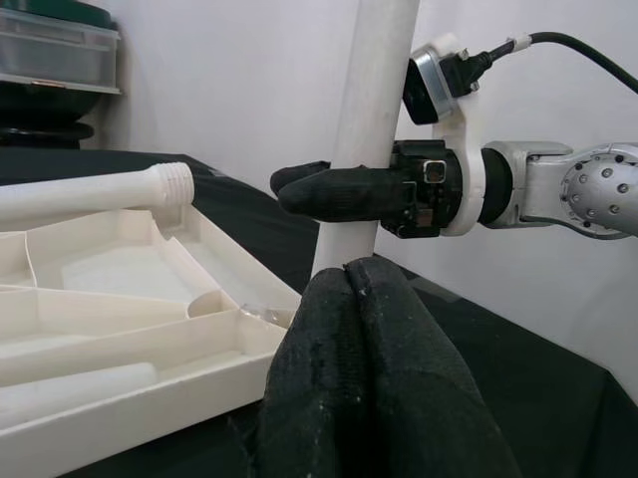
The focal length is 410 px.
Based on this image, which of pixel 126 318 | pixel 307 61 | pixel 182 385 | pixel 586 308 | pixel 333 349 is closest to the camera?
pixel 333 349

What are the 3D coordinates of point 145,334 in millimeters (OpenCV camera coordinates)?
(-118, 63, 266)

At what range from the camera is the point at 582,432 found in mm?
330

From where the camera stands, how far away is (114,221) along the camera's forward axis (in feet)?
1.392

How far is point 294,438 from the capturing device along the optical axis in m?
0.060

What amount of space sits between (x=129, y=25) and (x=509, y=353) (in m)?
1.100

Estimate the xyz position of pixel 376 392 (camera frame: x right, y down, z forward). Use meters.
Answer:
(0.008, 0.024, 0.062)

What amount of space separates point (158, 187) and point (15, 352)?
25.0 centimetres

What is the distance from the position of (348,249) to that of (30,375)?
0.655 feet

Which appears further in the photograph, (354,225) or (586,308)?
(586,308)

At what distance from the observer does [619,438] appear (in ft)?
1.102

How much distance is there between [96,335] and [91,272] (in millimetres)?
108

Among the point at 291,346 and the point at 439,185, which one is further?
the point at 439,185

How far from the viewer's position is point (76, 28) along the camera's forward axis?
95.2 centimetres

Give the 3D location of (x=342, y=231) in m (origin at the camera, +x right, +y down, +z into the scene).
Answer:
(0.010, -0.004, 0.245)

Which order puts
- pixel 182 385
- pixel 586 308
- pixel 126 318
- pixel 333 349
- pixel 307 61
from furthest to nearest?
pixel 307 61, pixel 586 308, pixel 126 318, pixel 182 385, pixel 333 349

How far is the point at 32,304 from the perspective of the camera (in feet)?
0.885

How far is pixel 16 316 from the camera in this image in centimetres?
26.3

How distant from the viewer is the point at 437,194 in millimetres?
245

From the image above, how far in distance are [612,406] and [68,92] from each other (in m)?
1.181

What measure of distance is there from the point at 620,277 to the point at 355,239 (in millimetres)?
301

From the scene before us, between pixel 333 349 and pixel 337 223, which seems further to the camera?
pixel 337 223

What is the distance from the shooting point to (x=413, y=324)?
6.8cm
